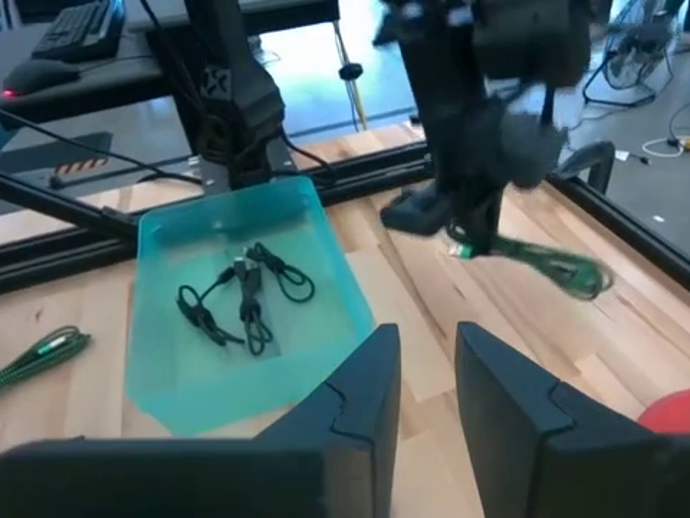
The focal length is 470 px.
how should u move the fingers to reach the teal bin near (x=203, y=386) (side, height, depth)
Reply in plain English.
14.1 cm to the left, 14.4 cm down and 18.4 cm forward to reach the teal bin.
